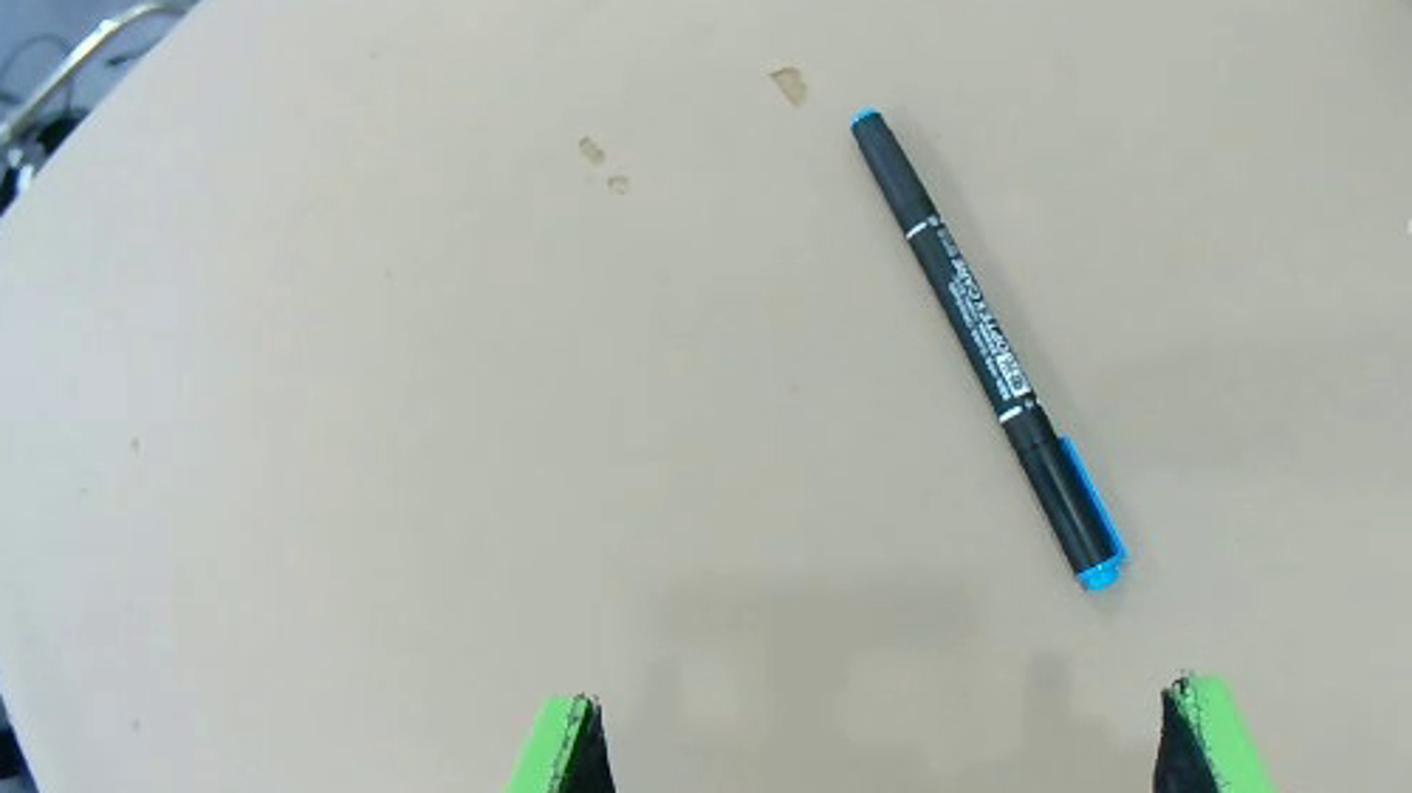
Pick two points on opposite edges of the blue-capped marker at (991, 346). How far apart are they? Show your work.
Physical size ~ 13.1 cm
Opposite edges: (873, 112), (1111, 583)
Apparent size = sqrt((1111 - 873)**2 + (583 - 112)**2) = 528 px
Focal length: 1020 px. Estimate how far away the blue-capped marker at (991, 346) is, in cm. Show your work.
Depth = focal length * physical size / apparent size = 1020 * 13.1 / 528 = 25.3 cm
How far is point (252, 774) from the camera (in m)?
0.27
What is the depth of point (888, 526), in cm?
24.9
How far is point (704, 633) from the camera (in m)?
0.25
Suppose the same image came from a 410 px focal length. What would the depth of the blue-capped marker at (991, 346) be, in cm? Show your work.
Depth = focal length * physical size / apparent size = 410 * 13.1 / 528 = 10.2 cm
